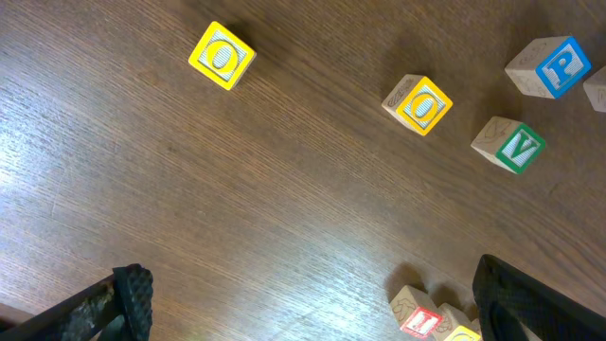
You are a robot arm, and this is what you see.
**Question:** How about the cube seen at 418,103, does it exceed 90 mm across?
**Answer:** no

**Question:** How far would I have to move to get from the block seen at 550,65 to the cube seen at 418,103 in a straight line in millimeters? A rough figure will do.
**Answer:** Roughly 96 mm in a straight line.

